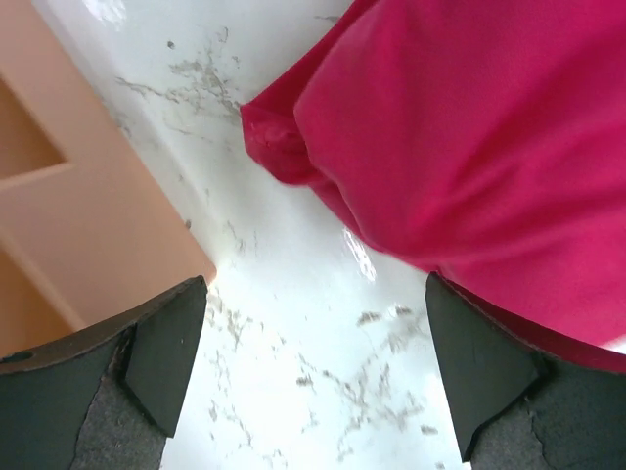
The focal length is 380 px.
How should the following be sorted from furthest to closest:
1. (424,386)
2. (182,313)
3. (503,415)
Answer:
1. (424,386)
2. (182,313)
3. (503,415)

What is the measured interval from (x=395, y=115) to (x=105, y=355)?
11.4 centimetres

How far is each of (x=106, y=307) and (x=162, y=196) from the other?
77 mm

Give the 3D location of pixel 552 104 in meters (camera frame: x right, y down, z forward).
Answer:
(0.084, -0.047, 0.136)

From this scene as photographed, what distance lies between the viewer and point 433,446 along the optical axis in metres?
0.248

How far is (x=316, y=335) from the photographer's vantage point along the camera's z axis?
0.739 feet

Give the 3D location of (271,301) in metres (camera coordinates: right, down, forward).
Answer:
(-0.027, 0.037, 0.220)

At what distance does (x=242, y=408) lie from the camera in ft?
0.837

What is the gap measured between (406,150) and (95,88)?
0.154 m

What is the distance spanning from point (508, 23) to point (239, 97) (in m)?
0.114

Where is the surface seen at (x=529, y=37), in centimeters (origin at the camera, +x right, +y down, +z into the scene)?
(7.1, -6.6, 12.7)

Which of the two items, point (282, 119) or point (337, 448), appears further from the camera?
point (337, 448)

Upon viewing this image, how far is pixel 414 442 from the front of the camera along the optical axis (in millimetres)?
248

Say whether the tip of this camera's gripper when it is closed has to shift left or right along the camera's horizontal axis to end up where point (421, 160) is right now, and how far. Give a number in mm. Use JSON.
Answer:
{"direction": "right", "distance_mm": 39}

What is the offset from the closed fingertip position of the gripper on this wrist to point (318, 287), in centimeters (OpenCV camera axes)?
(0.2, 1.0, 6.4)

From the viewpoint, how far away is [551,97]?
135 mm

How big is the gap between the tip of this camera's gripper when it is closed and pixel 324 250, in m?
0.056

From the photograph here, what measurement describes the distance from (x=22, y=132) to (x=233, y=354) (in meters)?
0.158

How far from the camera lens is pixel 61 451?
68 millimetres

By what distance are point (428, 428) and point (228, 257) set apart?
0.545 feet

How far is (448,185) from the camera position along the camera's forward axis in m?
0.143

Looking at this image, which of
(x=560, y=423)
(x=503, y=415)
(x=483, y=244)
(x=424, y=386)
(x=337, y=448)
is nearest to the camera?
(x=560, y=423)

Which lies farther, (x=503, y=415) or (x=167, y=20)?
(x=167, y=20)

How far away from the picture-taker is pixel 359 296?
0.212 metres

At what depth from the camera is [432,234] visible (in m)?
0.153

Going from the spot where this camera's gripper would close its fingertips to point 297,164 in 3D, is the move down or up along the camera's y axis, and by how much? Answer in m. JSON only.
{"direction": "up", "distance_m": 0.047}

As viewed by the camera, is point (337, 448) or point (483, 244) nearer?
point (483, 244)
